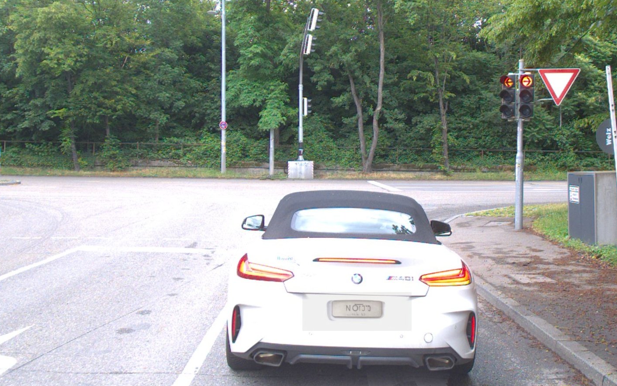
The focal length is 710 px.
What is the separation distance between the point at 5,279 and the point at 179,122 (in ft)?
118

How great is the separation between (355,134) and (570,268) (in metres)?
31.5

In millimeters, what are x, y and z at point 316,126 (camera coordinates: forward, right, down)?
(40987, 461, -3663)

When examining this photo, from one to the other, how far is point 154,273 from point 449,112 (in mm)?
37477

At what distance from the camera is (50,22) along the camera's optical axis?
37.4 meters

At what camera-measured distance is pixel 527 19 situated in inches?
639

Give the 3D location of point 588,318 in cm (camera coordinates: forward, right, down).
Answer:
(685, 274, 117)

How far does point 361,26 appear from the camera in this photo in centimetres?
4033

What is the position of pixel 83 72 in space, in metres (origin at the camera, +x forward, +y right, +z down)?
(39.07, -12.33, -6.31)

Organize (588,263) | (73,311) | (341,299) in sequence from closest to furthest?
(341,299) < (73,311) < (588,263)

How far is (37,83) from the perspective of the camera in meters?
39.5

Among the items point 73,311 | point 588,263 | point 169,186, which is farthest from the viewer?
point 169,186

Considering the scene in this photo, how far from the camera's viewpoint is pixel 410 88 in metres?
43.4

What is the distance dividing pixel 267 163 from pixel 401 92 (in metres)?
8.90

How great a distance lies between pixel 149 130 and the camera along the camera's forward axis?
142ft

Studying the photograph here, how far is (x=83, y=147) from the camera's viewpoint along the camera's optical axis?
42047 millimetres

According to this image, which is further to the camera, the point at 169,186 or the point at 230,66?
the point at 230,66

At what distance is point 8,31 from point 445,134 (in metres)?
24.0

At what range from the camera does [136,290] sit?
28.0ft

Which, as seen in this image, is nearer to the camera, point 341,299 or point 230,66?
point 341,299

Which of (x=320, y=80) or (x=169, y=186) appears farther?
(x=320, y=80)

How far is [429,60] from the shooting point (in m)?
40.0

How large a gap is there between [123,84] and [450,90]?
62.5ft
